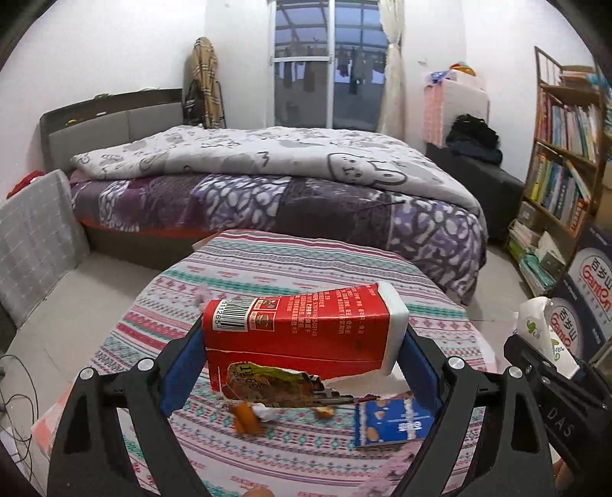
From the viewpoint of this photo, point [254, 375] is 0.09 m away.
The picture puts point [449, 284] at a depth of 0.48 m.
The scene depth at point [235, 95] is 2.20 m.
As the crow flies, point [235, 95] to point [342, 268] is 2.70 m.
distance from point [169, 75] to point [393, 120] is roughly 2.27 m
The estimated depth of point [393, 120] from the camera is 1.92 m.
